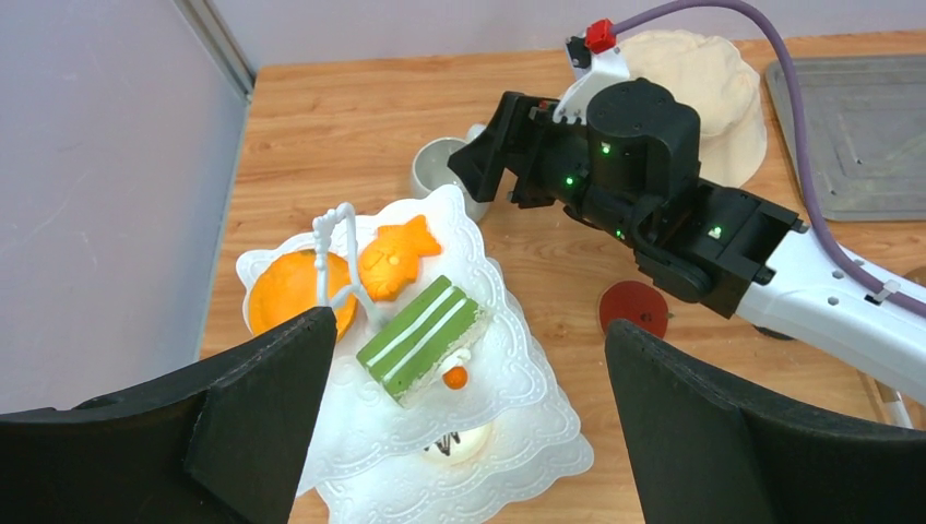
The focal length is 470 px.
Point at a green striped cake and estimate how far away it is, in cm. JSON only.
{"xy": [441, 322], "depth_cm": 25.6}
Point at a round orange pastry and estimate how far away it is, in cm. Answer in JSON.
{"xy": [284, 295], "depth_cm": 26.5}
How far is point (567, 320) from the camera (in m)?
0.531
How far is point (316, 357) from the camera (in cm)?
13.2
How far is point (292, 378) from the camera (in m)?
0.115
